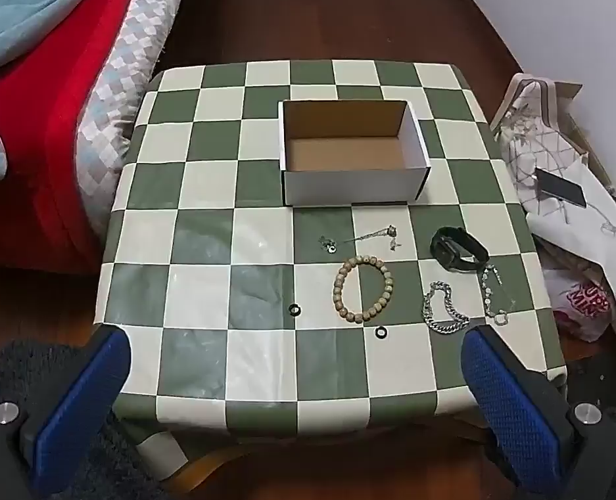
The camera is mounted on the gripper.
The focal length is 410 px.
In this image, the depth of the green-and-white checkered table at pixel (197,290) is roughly four hundred fifty-nine millimetres.
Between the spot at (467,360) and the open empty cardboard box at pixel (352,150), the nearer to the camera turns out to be the spot at (467,360).
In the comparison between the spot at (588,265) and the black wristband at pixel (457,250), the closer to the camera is the black wristband at pixel (457,250).
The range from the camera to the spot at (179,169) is five hundred thirty-nine millimetres.
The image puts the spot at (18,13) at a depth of five hundred fifty-nine millimetres.
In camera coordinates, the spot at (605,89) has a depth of eight hundred thirty-seven millimetres.
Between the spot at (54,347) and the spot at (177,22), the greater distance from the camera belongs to the spot at (177,22).
